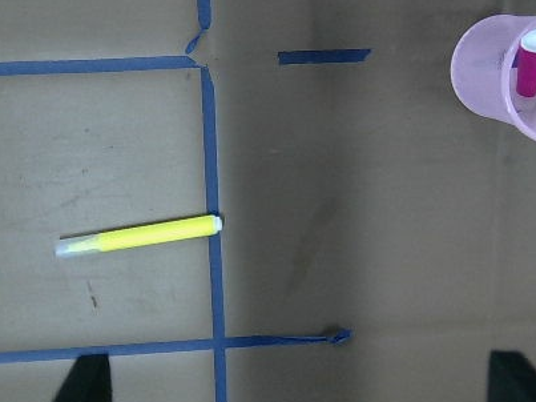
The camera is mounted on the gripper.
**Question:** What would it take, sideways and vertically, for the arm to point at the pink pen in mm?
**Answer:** right: 159 mm / up: 93 mm

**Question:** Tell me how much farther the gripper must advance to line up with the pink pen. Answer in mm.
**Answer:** 227 mm

